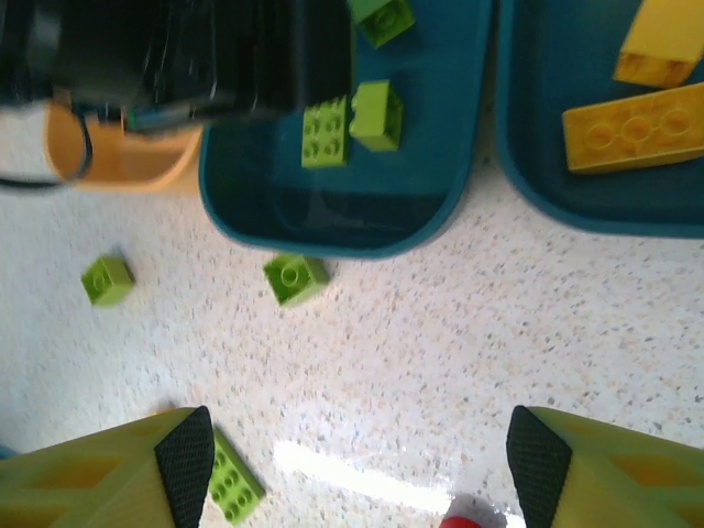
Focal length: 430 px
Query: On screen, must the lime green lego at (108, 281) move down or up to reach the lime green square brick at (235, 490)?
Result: down
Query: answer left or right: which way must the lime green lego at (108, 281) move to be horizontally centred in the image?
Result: right
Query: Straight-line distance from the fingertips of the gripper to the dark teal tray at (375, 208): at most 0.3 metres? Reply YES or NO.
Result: YES
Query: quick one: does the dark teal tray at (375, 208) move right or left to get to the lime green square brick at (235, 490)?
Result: left
